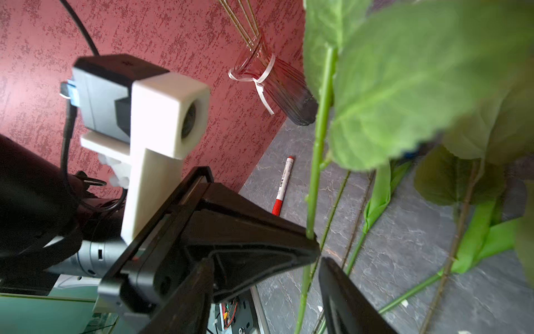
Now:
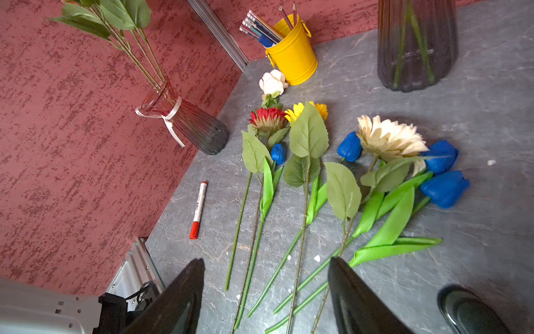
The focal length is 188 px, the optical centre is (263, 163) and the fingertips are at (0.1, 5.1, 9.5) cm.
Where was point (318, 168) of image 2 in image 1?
[499, 184]
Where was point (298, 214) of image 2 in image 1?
[432, 245]
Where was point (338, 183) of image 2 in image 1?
out of view
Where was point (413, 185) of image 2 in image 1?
out of view
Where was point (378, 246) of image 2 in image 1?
out of view
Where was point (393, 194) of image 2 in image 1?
out of view
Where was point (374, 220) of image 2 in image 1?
out of view
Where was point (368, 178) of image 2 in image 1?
out of view
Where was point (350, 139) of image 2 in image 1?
out of view
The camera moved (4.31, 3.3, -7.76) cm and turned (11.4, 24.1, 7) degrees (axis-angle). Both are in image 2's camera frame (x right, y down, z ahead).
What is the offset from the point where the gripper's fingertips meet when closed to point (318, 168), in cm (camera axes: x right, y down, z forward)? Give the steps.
In image 1: (499, 184)
Lens distortion: small
With the camera's turn undone = (499, 184) rotated by (-11.4, -24.1, -7) degrees = (365, 194)
Disparity in x = 365 - 318 = 47 px
Pixels from centre = 365 - 263 = 102 px
Depth = (focal length * move right - pixels from centre * move ahead) / disparity = (188 * 4.31 - 102 * (-7.76)) / 47 = (810.28 - (-791.52)) / 47 = 1601.8 / 47 = 34.1 cm
Right of the camera = (x - centre x) * depth / focal length = (318 - 263) * 34.1 / 188 = 10.0 cm
Down from the camera = (y - centre y) * depth / focal length = (168 - 163) * 34.1 / 188 = 0.9 cm
Offset = (right, down, depth) - fingertips = (10.0, 0.9, 34.1) - (0.1, 5.1, 9.5) = (9.9, -4.2, 24.6) cm
Between the fingers? no
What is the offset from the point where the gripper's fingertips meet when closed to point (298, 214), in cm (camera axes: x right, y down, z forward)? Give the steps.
In image 1: (432, 245)
Lens distortion: small
With the camera's turn undone = (432, 245) rotated by (-11.4, -24.1, -7) degrees = (340, 253)
Disparity in x = 340 - 298 = 42 px
Pixels from centre = 340 - 263 = 77 px
Depth = (focal length * move right - pixels from centre * move ahead) / disparity = (188 * 4.31 - 77 * (-7.76)) / 42 = (810.28 - (-597.52)) / 42 = 1407.8 / 42 = 33.5 cm
Right of the camera: about 6.3 cm
Down from the camera: about 8.5 cm
Offset = (right, down, depth) - fingertips = (6.3, 8.5, 33.5) - (0.1, 5.1, 9.5) = (6.2, 3.4, 24.0) cm
Between the fingers? no
